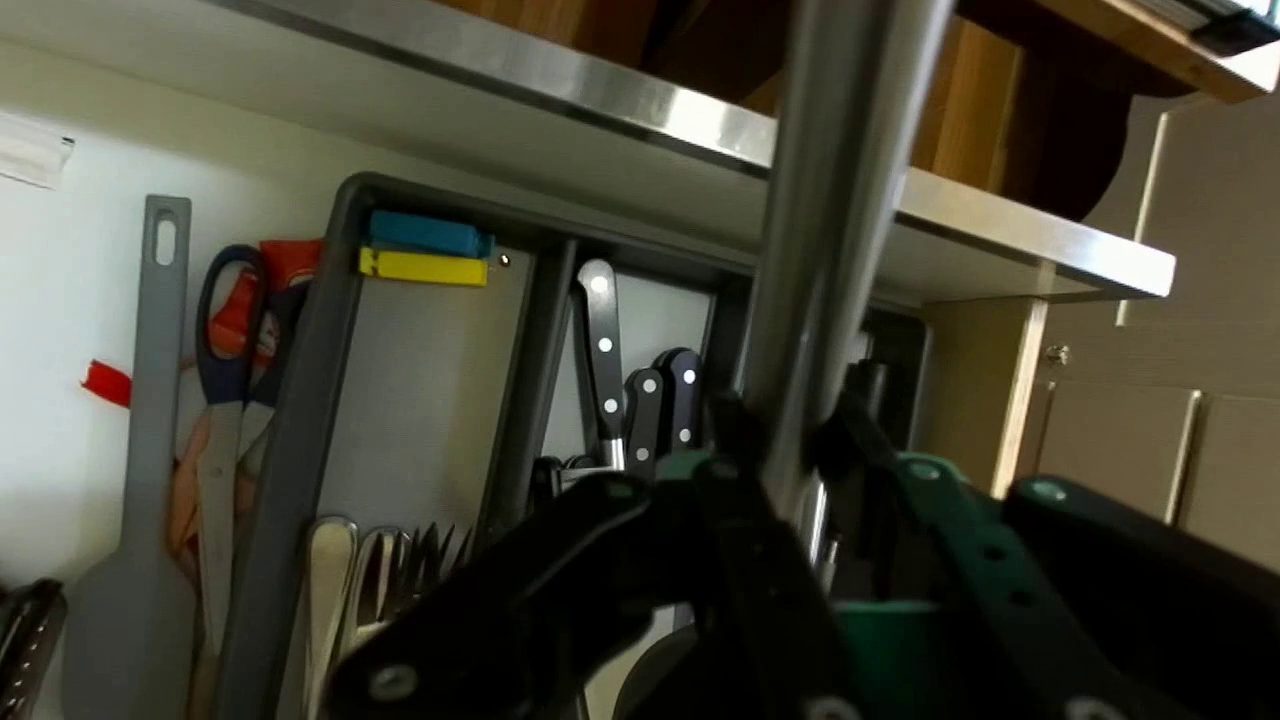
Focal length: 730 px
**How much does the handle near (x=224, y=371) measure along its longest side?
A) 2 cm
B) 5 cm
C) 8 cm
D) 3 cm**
C

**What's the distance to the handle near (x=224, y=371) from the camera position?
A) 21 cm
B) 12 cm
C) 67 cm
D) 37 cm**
D

